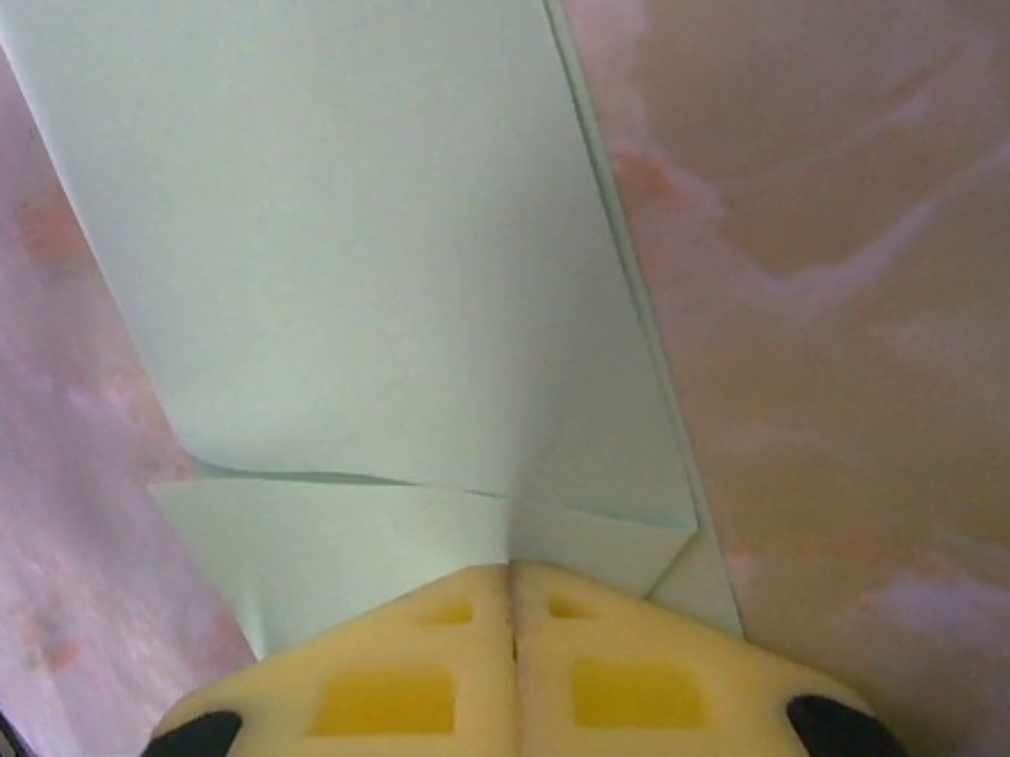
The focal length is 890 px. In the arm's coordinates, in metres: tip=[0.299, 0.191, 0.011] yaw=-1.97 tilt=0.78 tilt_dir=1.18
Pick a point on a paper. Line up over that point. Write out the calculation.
Paper: pixel (299, 552)
Spot straight below the gripper: (527, 593)
Gap right in the picture ≈ -0.046 m
Gap up in the picture ≈ -0.023 m (as if seen from straight overhead; perspective puts the point's pixel above the landing spot)
Picture right, in the arm's axes = (cos(yaw), sin(yaw)) = (cos(-1.97), sin(-1.97)) = (-0.389, -0.921)
Picture up, in the arm's axes = (-sin(yaw), cos(yaw)) = (0.921, -0.389)
Move = gap right · picture right + gap up · picture up = -0.046 · (-0.389, -0.921) + (-0.023) · (0.921, -0.389) = (-0.003, 0.051) m
New position = tip + move = (0.299, 0.191) + (-0.003, 0.051) = (0.296, 0.242) m
Distance to move = √((-0.003)² + 0.051²) = 0.051 m
Lined up before moving (within 0.02 m)? 0.051 ≥ 0.02, so no
